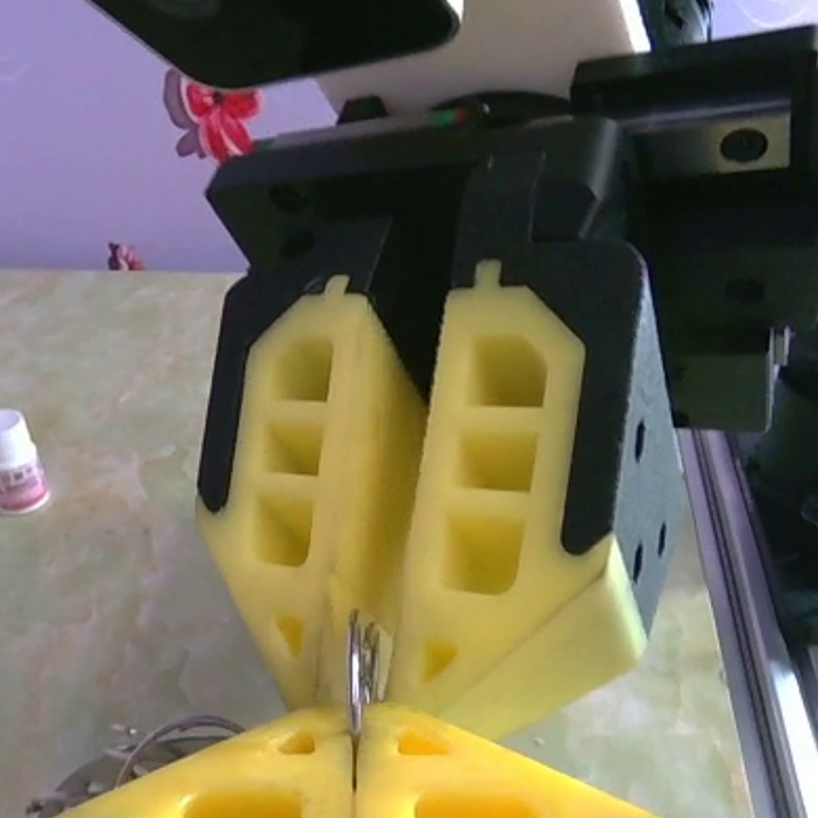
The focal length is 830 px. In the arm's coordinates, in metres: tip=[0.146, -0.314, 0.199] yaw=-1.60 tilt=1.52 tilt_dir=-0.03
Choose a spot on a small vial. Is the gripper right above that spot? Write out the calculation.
Small vial: pixel (7, 454)
Spot straight below the gripper: below the picture
Gap right in the picture ≈ -0.191 m
Gap up in the picture ≈ 0.284 m
Picture right, in the arm's axes = (cos(yaw), sin(yaw)) = (cos(-1.60), sin(-1.60)) = (-0.029, -1.000)
Picture up, in the arm's axes = (-sin(yaw), cos(yaw)) = (1.000, -0.029)
Move = gap right * picture right + gap up * picture up = -0.191 * (-0.029, -1.000) + 0.284 * (1.000, -0.029) = (0.290, 0.183) m
Target = tip + move = (0.146, -0.314) + (0.290, 0.183) = (0.436, -0.131) m
Length of the move = sqrt(0.290^2 + 0.183^2) = 0.343 m
Lined up (within 0.02 m)? 0.343 >= 0.02, so no
